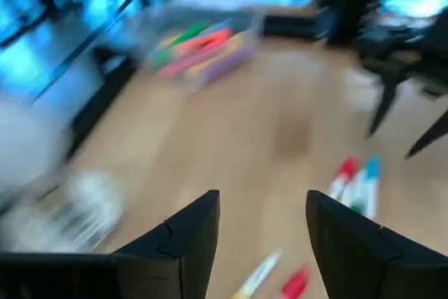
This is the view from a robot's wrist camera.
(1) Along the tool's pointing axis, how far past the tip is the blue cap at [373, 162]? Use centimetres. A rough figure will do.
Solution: 21 cm
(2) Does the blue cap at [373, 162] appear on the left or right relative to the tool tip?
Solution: right
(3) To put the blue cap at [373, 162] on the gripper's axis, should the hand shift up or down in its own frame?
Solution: down
